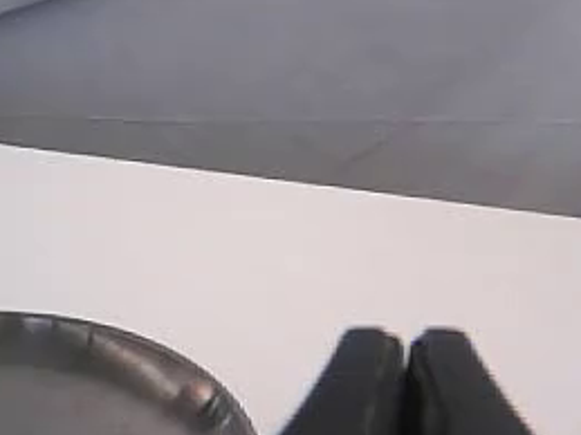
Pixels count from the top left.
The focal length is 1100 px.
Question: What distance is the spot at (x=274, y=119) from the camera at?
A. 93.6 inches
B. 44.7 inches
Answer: B

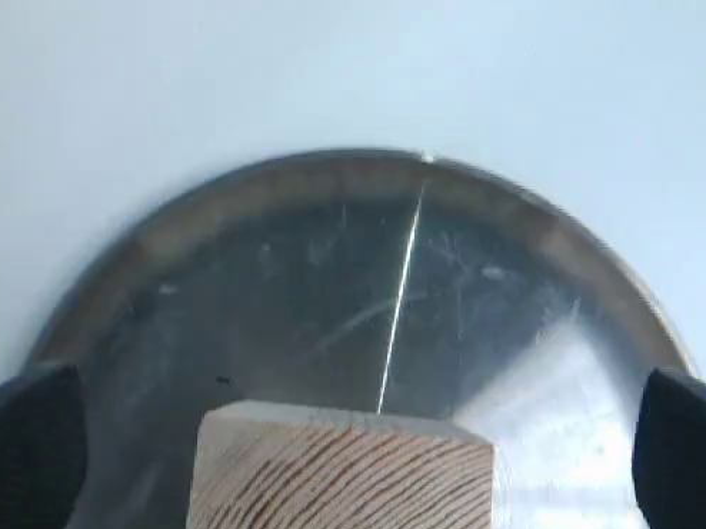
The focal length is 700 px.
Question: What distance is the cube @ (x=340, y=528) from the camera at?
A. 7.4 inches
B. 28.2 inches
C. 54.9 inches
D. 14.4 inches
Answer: A

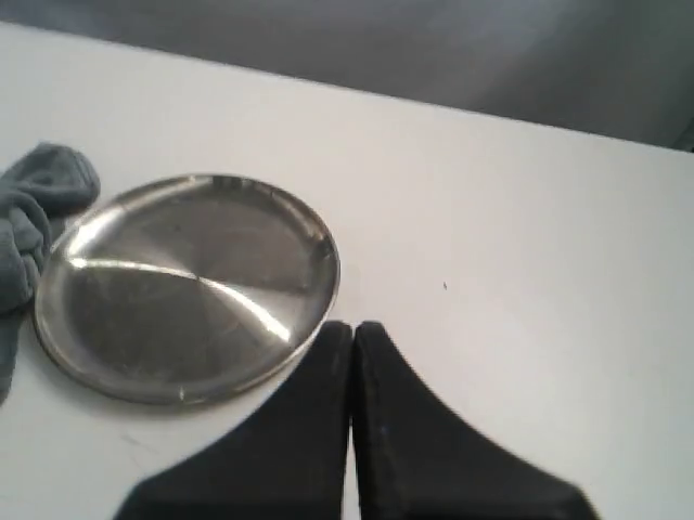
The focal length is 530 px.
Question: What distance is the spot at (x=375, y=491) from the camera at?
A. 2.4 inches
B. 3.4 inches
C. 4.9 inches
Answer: A

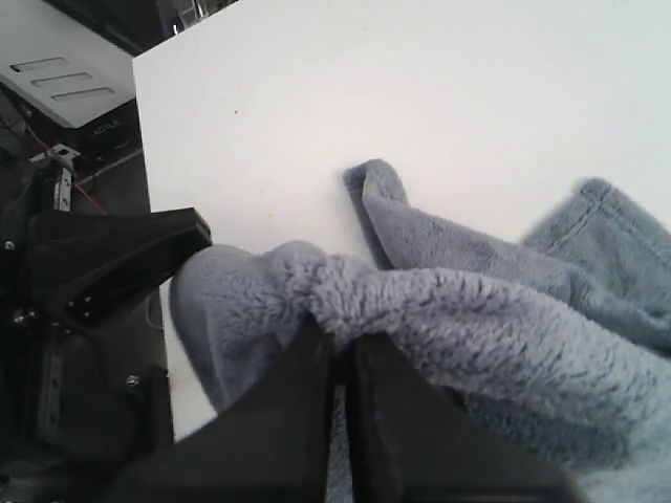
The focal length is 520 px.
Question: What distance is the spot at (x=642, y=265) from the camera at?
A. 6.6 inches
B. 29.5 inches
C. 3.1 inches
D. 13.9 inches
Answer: D

